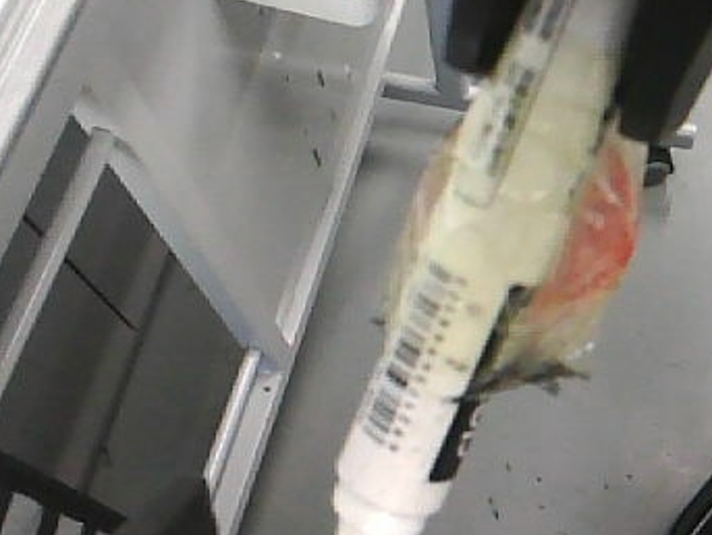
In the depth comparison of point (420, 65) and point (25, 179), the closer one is point (25, 179).
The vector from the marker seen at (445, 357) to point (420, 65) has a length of 111.5 cm.
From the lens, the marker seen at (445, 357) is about 12.2 cm away.
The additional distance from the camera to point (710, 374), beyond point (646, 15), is 97.9 cm.
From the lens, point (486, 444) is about 108.4 cm away.
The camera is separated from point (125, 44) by 44.0 cm.
